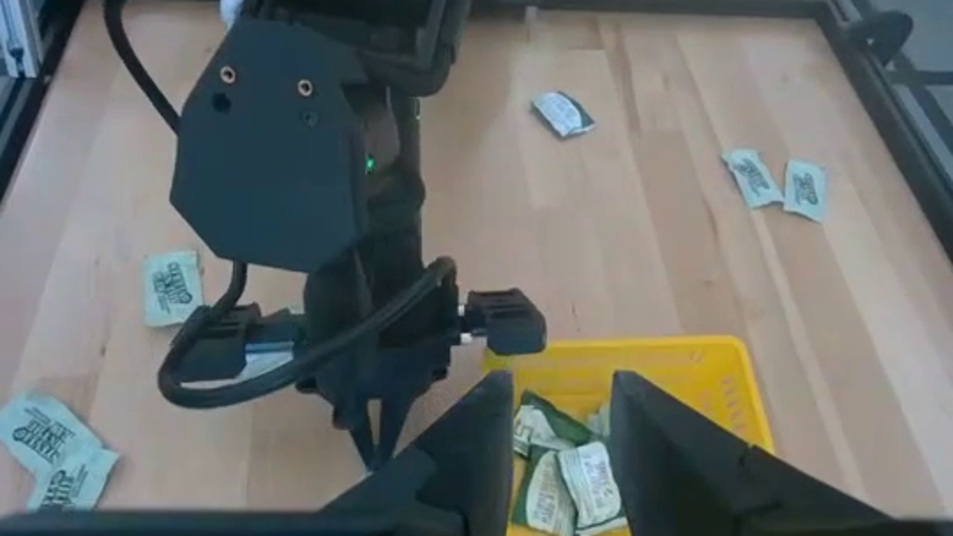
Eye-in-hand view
Euclidean distance to the yellow tray at [696, 365] from fingertips: 26.2 cm
the green packet at [544, 510] distance (gripper tips): 23.4 cm
